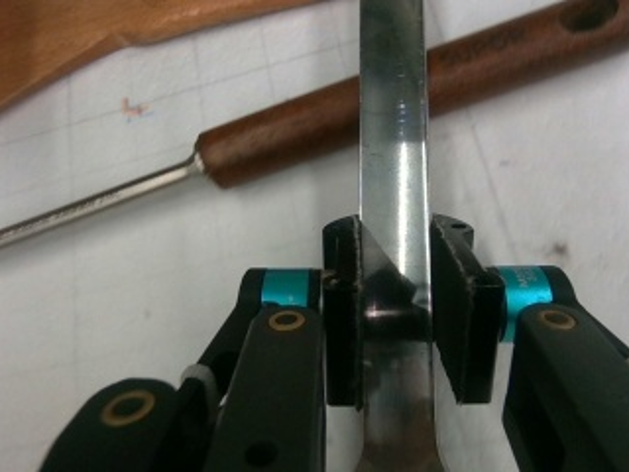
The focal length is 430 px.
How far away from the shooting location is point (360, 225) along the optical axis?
8.8cm

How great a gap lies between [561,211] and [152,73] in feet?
0.442

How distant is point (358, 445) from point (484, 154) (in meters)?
0.081

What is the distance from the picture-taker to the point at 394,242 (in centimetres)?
8.6

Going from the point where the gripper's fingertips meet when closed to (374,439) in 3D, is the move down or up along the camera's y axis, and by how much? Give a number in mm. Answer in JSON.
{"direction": "down", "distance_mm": 30}

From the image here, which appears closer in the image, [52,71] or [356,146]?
[356,146]

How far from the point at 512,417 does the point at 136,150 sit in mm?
130

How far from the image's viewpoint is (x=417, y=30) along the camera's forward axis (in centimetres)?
9.2

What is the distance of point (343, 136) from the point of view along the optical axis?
0.113 metres

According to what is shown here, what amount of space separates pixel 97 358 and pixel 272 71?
3.96 inches

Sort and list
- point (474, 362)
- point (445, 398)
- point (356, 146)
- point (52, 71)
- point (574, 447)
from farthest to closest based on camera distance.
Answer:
point (52, 71) > point (356, 146) > point (445, 398) > point (474, 362) > point (574, 447)

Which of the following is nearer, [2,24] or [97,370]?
[97,370]

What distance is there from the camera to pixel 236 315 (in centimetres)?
7.6

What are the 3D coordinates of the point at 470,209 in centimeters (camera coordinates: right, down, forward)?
(4.2, -0.7, 11.1)

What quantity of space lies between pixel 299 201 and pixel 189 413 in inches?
2.99

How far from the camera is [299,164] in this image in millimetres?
127

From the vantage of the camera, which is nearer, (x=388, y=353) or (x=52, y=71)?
(x=388, y=353)

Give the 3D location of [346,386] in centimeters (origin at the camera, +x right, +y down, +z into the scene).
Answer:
(0.6, 2.7, 7.7)

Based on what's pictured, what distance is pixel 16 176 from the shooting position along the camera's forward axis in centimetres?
15.1

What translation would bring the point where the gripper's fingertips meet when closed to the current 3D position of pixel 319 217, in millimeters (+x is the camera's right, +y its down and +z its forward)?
(-17, -14, 10)

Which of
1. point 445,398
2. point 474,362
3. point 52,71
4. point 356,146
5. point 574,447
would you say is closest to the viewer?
point 574,447

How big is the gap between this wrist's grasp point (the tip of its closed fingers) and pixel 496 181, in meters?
0.038

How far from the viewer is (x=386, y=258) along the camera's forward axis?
86mm

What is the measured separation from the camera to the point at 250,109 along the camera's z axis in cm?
13.6

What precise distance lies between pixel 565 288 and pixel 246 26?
0.126m

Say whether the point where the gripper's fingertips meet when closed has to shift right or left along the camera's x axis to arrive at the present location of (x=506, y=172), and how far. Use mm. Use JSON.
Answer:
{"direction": "right", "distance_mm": 33}

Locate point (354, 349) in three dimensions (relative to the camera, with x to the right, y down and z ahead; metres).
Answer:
(0.007, 0.020, 0.075)
